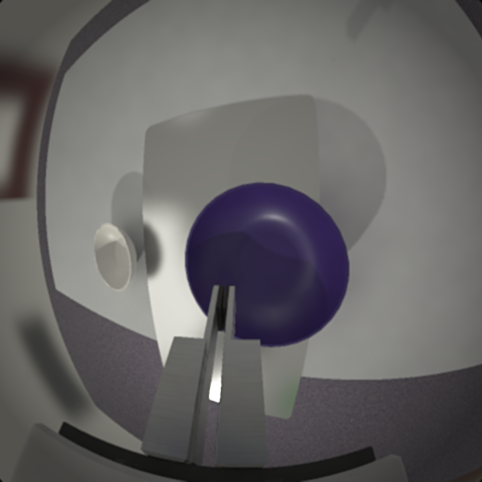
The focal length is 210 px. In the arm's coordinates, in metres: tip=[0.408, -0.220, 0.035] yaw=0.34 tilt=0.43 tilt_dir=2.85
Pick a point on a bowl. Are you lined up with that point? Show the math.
Bowl: at (269, 261)
Where the gripper would land: (270, 257)
Gap right in the picture ≈ -0.001 m
Gap up in the picture ≈ -0.005 m
Picture right, in the arm's axes = (cos(yaw), sin(yaw)) = (cos(0.34), sin(0.34)) = (0.943, 0.333)
Picture up, in the arm's axes = (-sin(yaw), cos(yaw)) = (-0.333, 0.943)
Move = gap right * picture right + gap up * picture up = -0.001 * (0.943, 0.333) + (-0.005) * (-0.333, 0.943) = (0.001, -0.005) m
New position = tip + move = (0.408, -0.220) + (0.001, -0.005) = (0.409, -0.225) m
Length of the move = sqrt(0.001^2 + (-0.005)^2) = 0.005 m
Lined up (within 0.02 m)? 0.005 < 0.02, so yes
